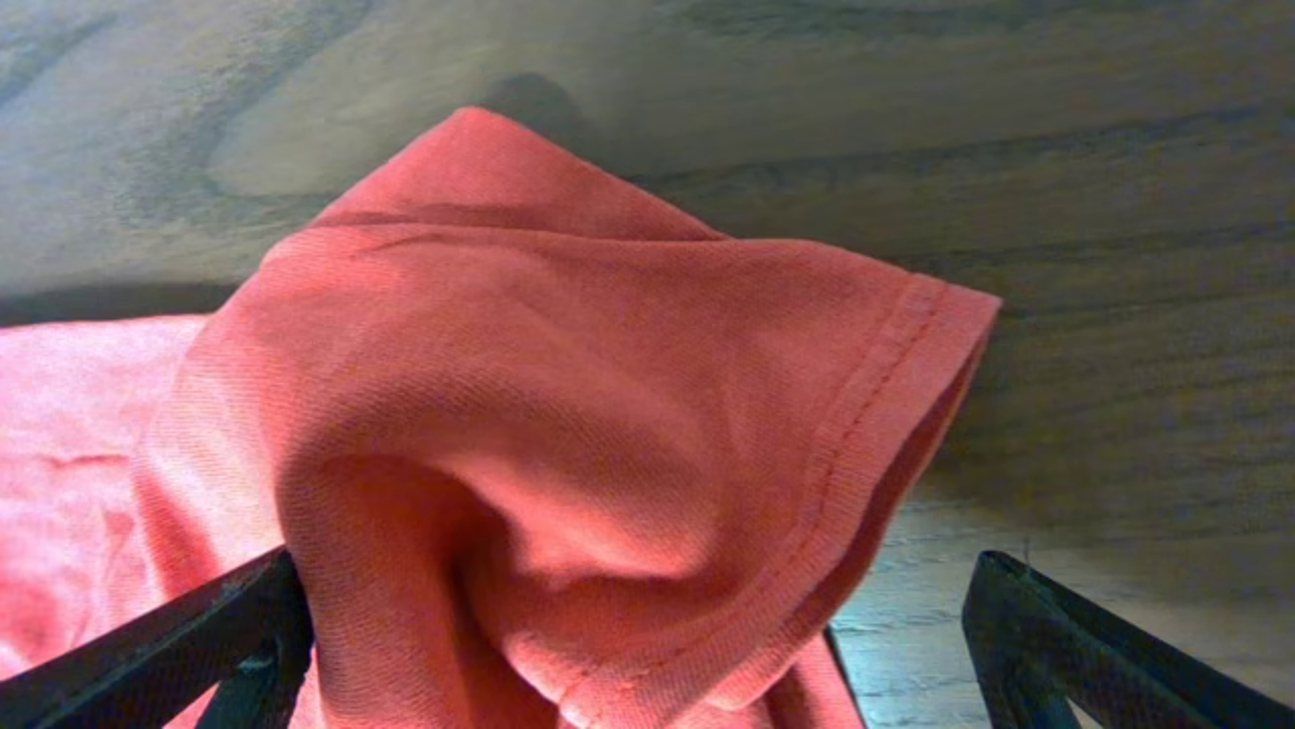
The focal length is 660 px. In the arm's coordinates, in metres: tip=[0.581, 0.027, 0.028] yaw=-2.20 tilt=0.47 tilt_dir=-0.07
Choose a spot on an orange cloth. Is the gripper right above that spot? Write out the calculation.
Orange cloth: pixel (569, 414)
Spot straight below the gripper: (649, 588)
Error right in the picture ≈ -0.012 m
Error up in the picture ≈ 0.026 m
Picture right, in the arm's axes = (cos(yaw), sin(yaw)) = (cos(-2.20), sin(-2.20)) = (-0.589, -0.808)
Picture up, in the arm's axes = (-sin(yaw), cos(yaw)) = (0.808, -0.589)
Move = error right × picture right + error up × picture up = -0.012 × (-0.589, -0.808) + 0.026 × (0.808, -0.589) = (0.028, -0.006) m
New position = tip + move = (0.581, 0.027) + (0.028, -0.006) = (0.609, 0.021) m
Length of the move = √(0.028² + (-0.006)²) = 0.029 m
Lined up (within 0.02 m)? 0.029 ≥ 0.02, so no
